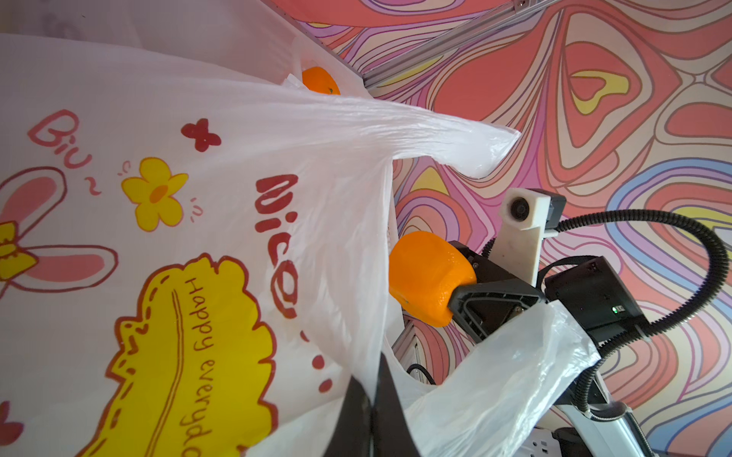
Point [116, 436] sits 15.8 centimetres from the camera.
Point [632, 240] sits 55.6 centimetres from the camera.
Point [663, 75] sits 51.8 centimetres from the camera.
